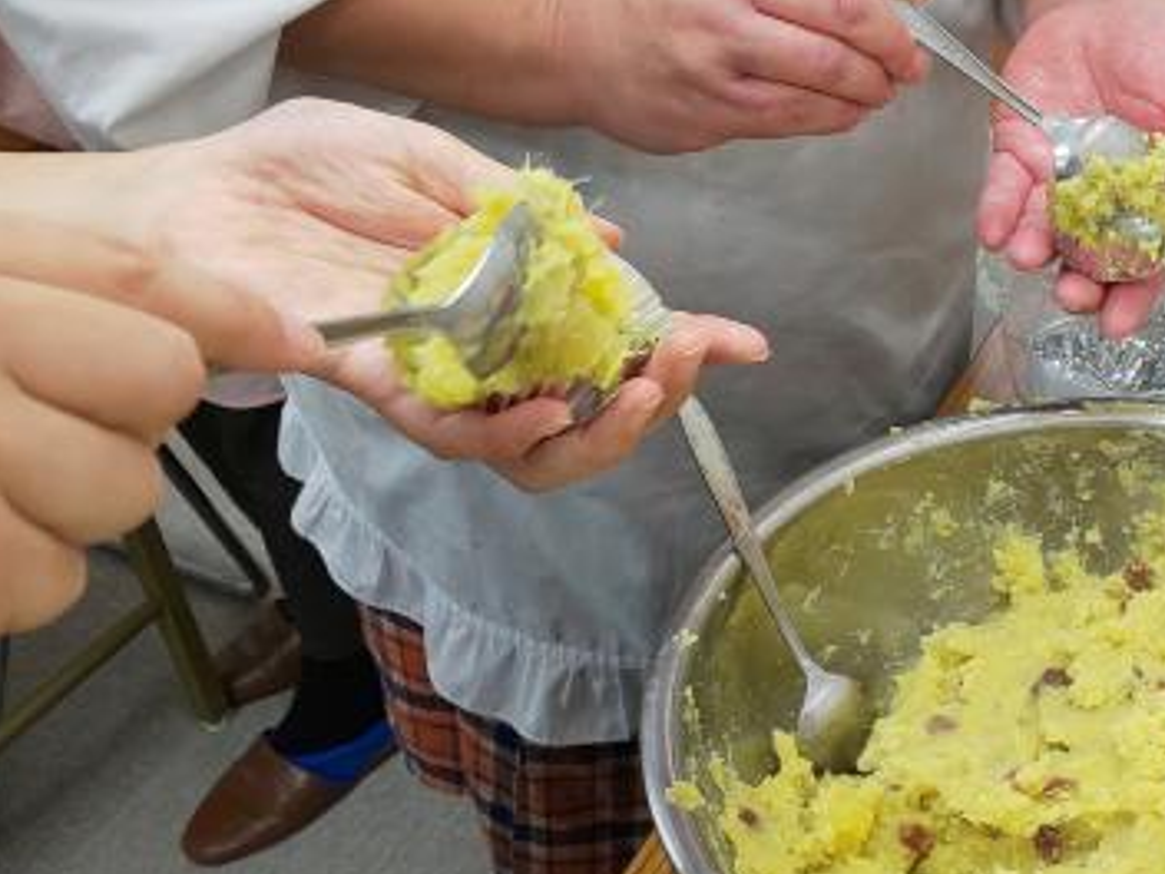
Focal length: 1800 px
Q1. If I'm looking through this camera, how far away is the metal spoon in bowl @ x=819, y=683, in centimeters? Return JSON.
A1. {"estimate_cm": 69.1}

